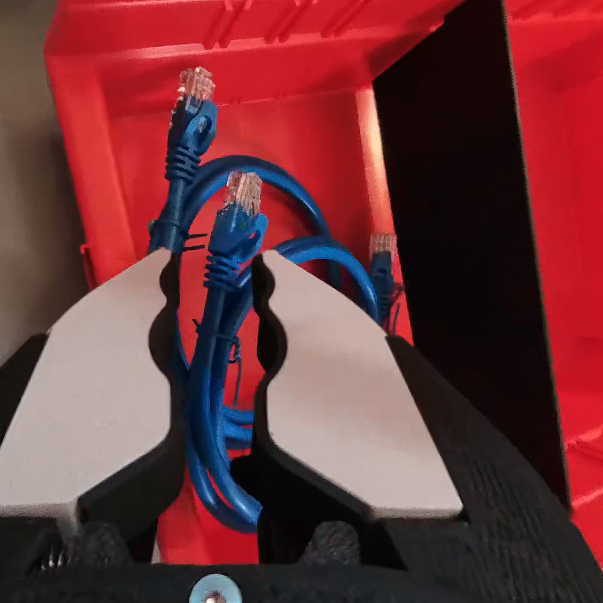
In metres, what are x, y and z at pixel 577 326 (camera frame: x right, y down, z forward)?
(0.160, 0.014, 0.314)

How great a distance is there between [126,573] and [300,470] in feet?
0.093

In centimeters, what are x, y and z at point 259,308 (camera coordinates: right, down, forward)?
(-1.2, 0.1, 11.8)

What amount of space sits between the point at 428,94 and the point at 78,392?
0.617ft

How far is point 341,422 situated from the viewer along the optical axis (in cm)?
7.9

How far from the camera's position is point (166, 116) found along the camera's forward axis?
0.628ft

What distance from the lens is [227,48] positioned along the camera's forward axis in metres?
0.154

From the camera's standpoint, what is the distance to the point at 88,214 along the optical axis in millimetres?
139

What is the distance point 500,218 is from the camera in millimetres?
188

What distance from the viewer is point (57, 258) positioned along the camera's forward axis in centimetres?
18.0

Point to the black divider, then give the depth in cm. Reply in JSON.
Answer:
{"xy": [460, 211], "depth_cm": 20.4}

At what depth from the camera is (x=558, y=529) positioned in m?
0.069

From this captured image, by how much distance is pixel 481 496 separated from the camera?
71 mm

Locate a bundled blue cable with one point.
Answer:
[218,359]

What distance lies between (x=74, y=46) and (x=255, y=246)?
0.082 m
